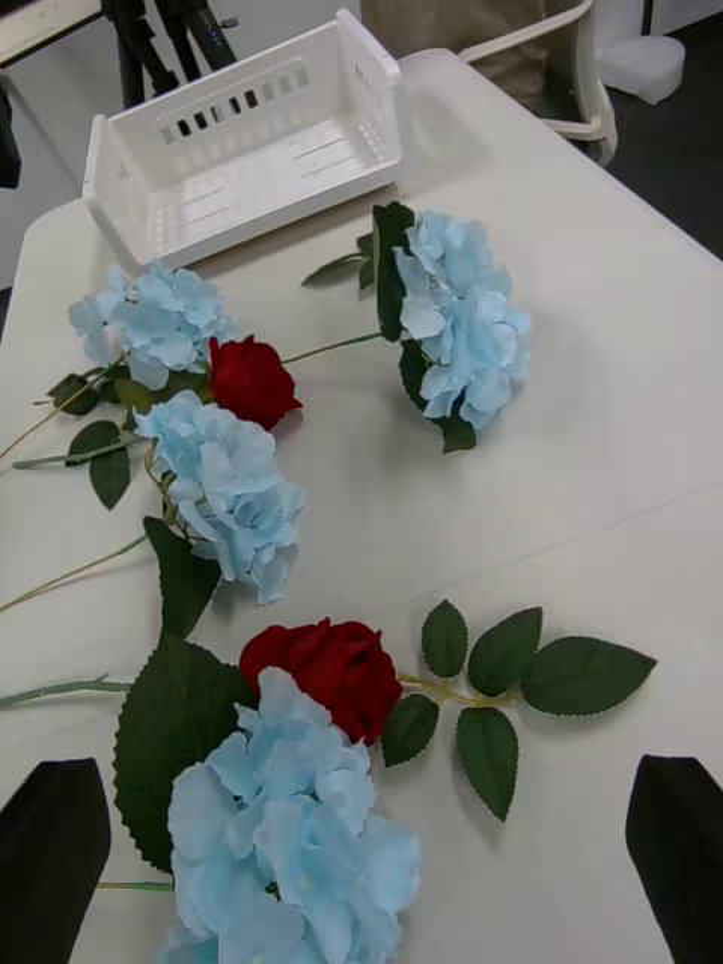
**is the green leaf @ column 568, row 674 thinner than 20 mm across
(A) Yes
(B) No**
B

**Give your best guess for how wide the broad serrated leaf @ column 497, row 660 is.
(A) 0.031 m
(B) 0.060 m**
A

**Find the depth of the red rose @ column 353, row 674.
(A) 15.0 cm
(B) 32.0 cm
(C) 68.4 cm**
B

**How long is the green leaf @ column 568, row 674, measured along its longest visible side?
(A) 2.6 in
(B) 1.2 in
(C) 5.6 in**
A

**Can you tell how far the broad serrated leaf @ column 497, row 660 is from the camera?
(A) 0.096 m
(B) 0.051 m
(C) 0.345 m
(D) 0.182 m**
C

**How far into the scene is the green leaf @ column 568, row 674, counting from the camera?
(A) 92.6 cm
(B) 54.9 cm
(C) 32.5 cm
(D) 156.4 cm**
C

